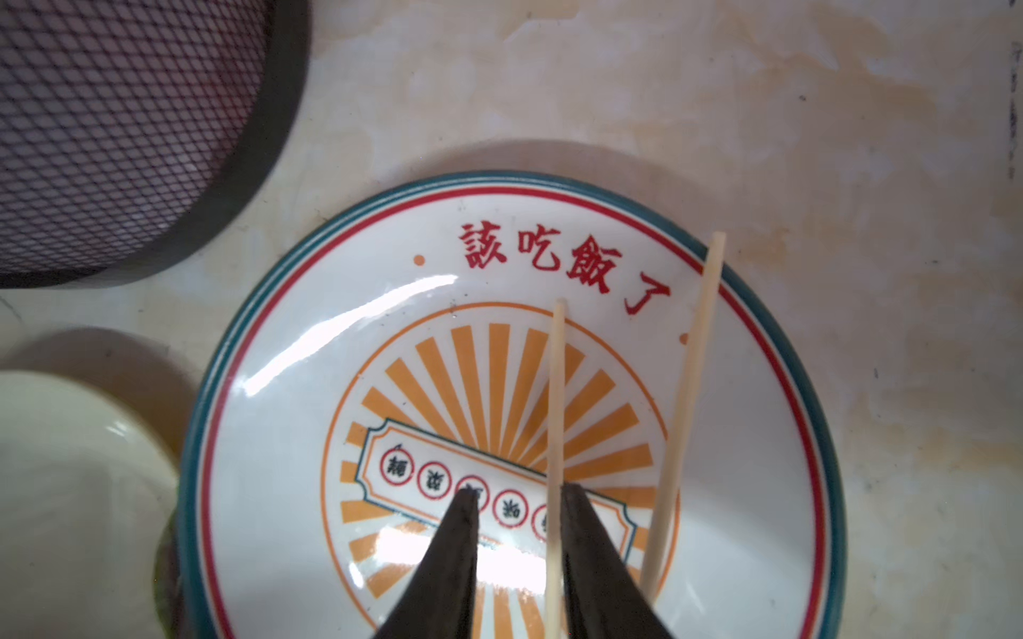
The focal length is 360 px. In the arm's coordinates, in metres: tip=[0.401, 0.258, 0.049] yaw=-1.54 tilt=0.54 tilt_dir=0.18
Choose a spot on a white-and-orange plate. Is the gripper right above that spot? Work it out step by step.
White-and-orange plate: pixel (233, 354)
Where the gripper would land: (524, 475)
Error right in the image ~ -0.095 m
Error up in the image ~ 0.039 m
Image right, in the arm's axes = (cos(yaw), sin(yaw)) = (cos(-1.54), sin(-1.54)) = (0.031, -1.000)
Image up, in the arm's axes = (-sin(yaw), cos(yaw)) = (1.000, 0.031)
Move = error right * image right + error up * image up = -0.095 * (0.031, -1.000) + 0.039 * (1.000, 0.031) = (0.036, 0.096) m
Target = tip + move = (0.401, 0.258) + (0.036, 0.096) = (0.437, 0.354) m
Length of the move = sqrt(0.036**2 + 0.096**2) = 0.103 m
Lined up (within 0.02 m)? 0.103 >= 0.02, so no
